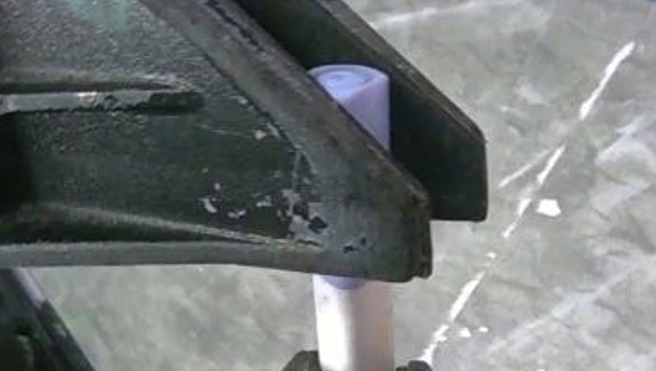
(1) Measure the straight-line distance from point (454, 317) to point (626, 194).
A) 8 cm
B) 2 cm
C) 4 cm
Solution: A) 8 cm
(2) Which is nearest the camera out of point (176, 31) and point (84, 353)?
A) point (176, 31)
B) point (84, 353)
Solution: A) point (176, 31)
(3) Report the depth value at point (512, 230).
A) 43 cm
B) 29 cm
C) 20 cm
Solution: B) 29 cm
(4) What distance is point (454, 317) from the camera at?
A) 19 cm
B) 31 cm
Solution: B) 31 cm
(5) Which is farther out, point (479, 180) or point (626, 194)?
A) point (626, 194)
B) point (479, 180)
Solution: A) point (626, 194)
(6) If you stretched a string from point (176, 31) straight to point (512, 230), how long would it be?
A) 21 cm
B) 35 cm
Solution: A) 21 cm
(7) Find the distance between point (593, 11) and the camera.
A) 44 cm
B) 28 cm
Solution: B) 28 cm
